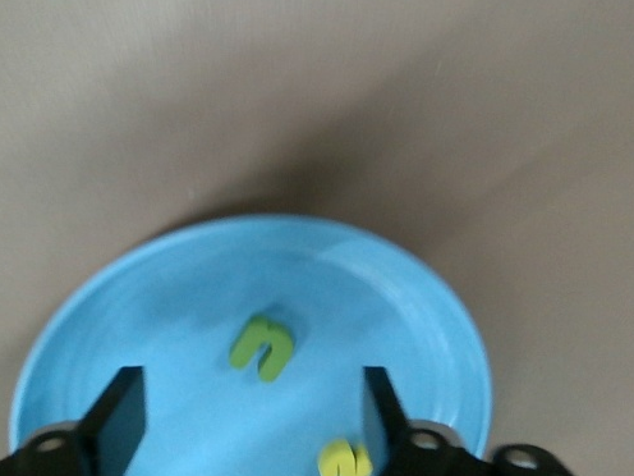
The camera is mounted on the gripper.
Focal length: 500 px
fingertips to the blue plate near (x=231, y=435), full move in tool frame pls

left 1.4 cm, down 5.2 cm, forward 5.8 cm

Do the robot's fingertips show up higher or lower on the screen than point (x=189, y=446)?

higher

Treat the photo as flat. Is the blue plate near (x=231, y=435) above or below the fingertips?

below

